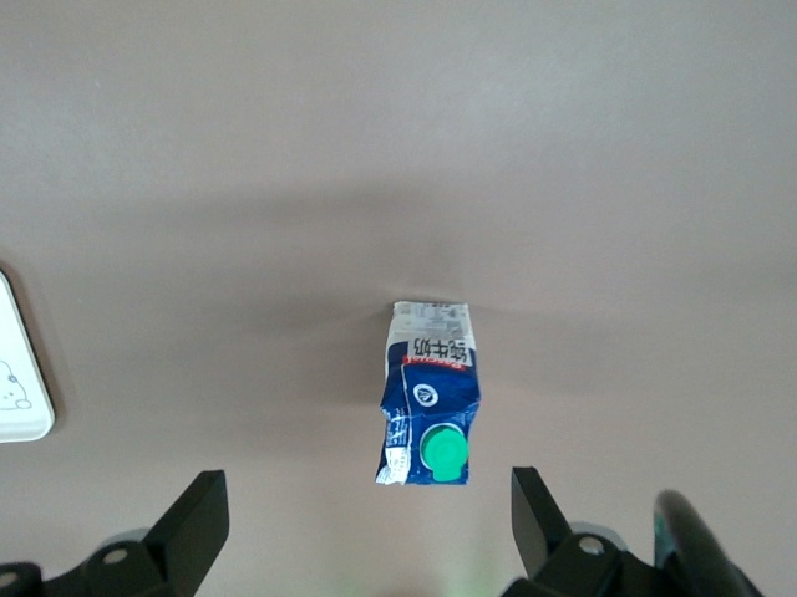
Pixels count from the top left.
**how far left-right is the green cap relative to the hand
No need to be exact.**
Right 4 cm

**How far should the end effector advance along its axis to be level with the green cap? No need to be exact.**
16 cm

